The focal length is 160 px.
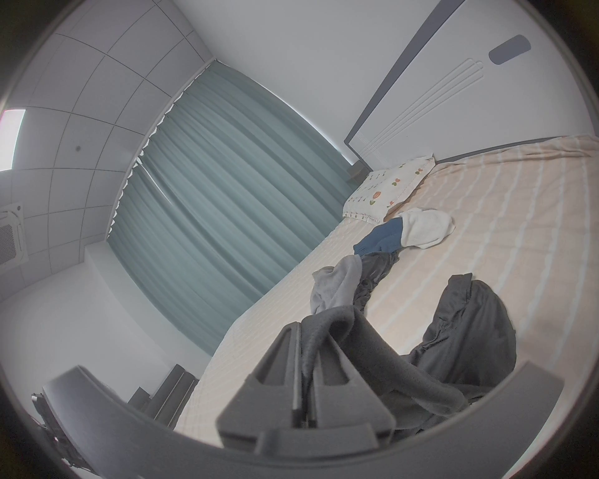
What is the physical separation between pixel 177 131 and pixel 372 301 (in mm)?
2466

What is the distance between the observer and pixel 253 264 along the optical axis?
1.75 metres

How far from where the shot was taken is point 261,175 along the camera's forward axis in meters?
1.55

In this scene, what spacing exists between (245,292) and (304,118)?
202.9cm

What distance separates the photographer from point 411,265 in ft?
1.26

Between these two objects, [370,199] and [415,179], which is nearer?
[415,179]

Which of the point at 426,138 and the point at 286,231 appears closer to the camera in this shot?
the point at 426,138

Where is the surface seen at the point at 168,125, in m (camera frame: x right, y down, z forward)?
(-1.649, -1.442, 1.408)

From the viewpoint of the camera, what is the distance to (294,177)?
155.2cm

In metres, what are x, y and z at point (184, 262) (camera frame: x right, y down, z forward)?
(-1.443, 0.281, 1.768)

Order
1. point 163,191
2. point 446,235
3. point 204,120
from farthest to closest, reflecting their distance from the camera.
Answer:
point 163,191 → point 204,120 → point 446,235

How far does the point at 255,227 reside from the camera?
1659 millimetres

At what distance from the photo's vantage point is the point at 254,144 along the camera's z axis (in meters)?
1.48

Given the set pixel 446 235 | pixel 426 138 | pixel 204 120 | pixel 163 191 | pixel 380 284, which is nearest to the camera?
pixel 446 235

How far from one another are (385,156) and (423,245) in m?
0.79

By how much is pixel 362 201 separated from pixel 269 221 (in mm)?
1029

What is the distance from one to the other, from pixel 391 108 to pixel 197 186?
1868 mm

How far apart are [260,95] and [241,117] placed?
32.7 cm

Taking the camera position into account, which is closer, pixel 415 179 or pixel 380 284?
pixel 380 284

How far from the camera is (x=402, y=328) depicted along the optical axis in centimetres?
27.4

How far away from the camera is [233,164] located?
1.52 metres

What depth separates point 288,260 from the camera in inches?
67.85

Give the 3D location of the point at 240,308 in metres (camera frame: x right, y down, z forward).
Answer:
(-0.729, 0.857, 1.867)
